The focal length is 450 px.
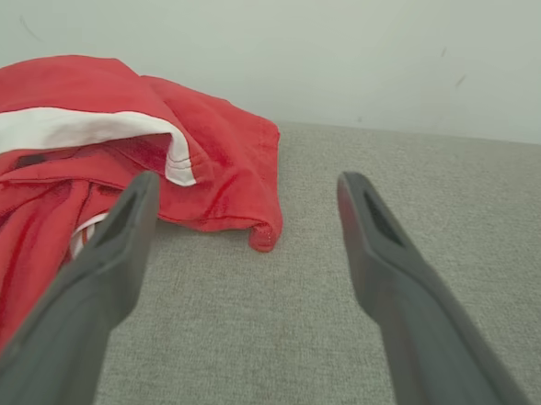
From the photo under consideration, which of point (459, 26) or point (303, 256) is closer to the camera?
point (303, 256)

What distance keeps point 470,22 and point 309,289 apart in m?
0.431

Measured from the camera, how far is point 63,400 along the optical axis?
0.065 m

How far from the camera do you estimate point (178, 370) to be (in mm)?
209

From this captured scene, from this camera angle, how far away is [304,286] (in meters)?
0.249

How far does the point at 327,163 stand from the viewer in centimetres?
35.3

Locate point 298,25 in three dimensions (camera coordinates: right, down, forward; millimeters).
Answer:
(33, -213, 524)

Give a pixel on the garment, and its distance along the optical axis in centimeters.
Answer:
(23, 189), 22.2 centimeters

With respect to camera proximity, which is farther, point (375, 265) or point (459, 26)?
point (459, 26)

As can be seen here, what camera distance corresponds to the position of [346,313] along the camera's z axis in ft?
0.780

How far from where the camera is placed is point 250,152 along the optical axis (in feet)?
1.004

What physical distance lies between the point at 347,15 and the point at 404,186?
0.278 metres

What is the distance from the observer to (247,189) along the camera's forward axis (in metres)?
0.266

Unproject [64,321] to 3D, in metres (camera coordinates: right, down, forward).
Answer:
(-0.031, 0.018, 0.069)

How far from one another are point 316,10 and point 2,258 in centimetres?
43.7

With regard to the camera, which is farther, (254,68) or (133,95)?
(254,68)

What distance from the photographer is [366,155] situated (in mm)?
367
